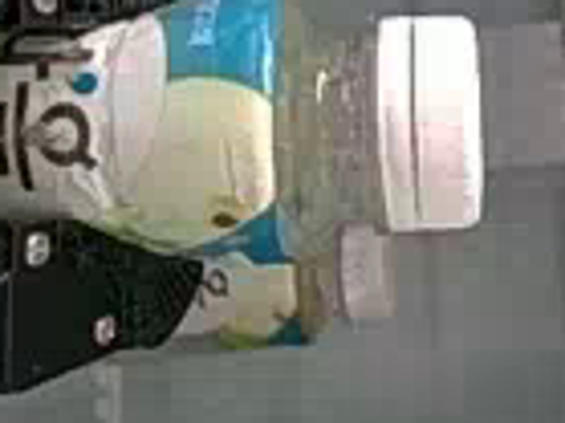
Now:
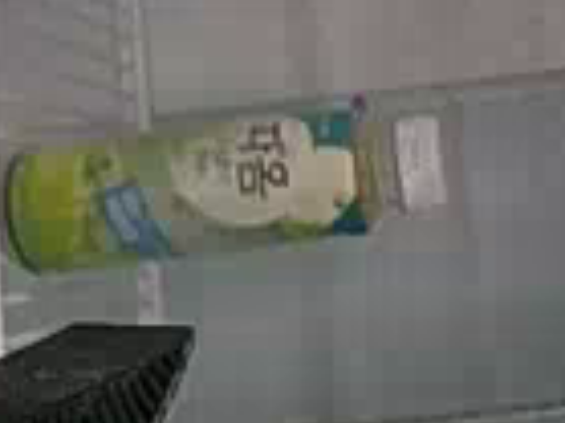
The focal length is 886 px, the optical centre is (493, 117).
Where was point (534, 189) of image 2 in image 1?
[505, 286]
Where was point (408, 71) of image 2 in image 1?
hidden
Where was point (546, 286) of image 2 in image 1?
[514, 388]
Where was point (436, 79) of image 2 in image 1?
hidden
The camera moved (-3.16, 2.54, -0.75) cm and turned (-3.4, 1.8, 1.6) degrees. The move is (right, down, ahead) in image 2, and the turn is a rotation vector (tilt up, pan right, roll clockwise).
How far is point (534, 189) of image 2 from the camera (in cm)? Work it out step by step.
Same point in image 1: (505, 286)
Lens distortion: small
Corrected for the turn = (505, 286) rotated by (3.4, -1.8, -1.6) degrees = (481, 232)
Disparity in x = 481 − 534 = -53 px
Pixels from centre = 481 − 493 = -12 px
Depth = (focal length × move right − pixels from centre × move ahead) / disparity = (886 × (-3.16) − (-12) × (-0.75)) / (-53) = (-2799.76 − 9) / (-53) = -2808.76 / (-53) = 53.0 cm
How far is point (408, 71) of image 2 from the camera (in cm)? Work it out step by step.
Same point in image 1: hidden, so can't triangulate
Depth by eye ≈ 51.9 cm
